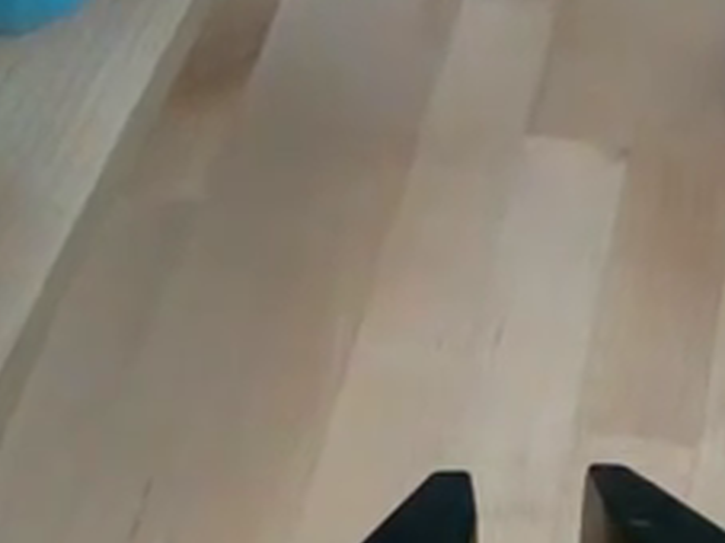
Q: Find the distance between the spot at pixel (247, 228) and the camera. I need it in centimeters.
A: 47.2 centimeters.
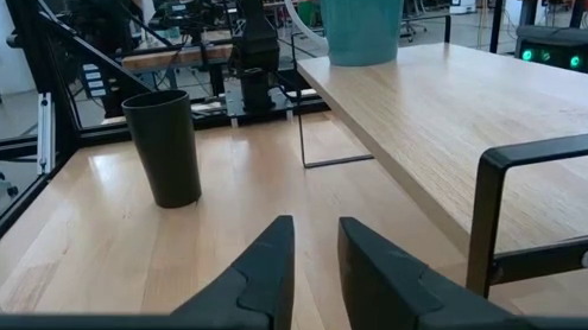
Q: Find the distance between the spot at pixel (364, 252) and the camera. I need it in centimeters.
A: 8.3 centimeters.
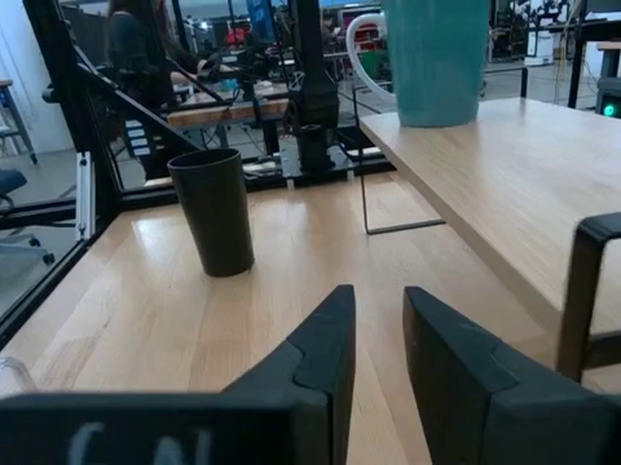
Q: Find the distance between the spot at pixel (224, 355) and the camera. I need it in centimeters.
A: 35.3 centimeters.
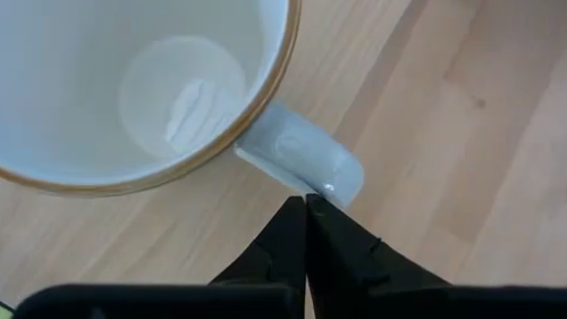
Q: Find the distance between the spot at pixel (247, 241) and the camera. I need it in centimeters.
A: 19.8 centimeters.
